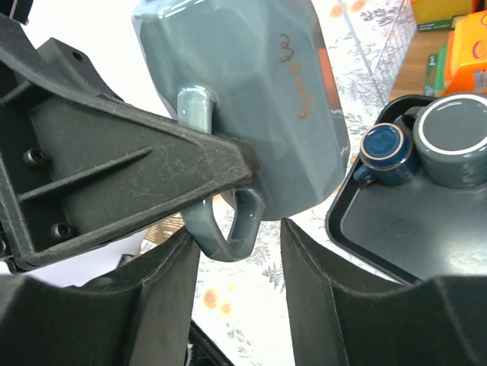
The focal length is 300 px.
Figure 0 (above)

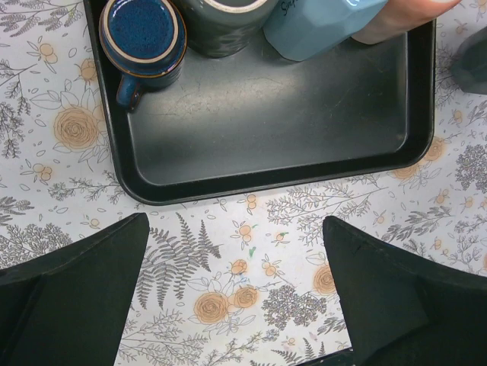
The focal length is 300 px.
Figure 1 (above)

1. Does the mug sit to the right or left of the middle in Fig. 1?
Left
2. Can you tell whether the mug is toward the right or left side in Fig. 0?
Right
